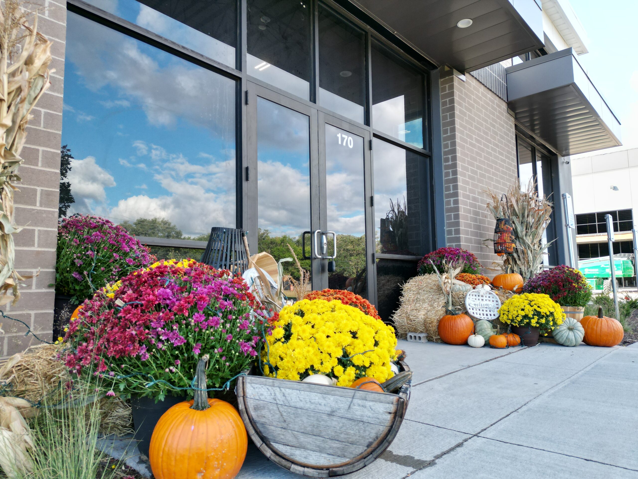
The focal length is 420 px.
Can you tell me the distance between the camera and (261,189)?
12.1 ft

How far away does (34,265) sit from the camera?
2.19m

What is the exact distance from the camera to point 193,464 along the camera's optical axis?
1267 mm

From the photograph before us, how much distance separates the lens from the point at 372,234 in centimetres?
484

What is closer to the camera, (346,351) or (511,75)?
(346,351)

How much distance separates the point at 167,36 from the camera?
10.6ft

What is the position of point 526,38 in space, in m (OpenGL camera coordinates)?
(2.52, 2.43, -5.07)

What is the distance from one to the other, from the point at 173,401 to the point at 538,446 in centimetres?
141

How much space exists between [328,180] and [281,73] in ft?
3.73

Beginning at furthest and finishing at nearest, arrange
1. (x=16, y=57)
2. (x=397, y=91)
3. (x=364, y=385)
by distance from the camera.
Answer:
(x=397, y=91) → (x=16, y=57) → (x=364, y=385)

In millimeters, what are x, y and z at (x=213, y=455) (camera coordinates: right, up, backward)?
(-323, -663, -1283)

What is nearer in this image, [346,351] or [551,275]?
[346,351]

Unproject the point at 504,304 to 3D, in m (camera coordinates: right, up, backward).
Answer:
(1.84, -0.65, -4.15)

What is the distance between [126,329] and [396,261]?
410 cm

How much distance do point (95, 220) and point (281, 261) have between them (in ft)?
3.66

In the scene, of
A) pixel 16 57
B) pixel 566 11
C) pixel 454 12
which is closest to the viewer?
pixel 16 57

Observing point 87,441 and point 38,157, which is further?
point 38,157

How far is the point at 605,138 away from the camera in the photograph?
834 cm

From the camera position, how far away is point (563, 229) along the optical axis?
916cm

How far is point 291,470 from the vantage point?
1.34 m

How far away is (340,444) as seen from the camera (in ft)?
4.29

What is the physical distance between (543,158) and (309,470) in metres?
9.76

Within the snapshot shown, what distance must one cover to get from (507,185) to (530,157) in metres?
2.38
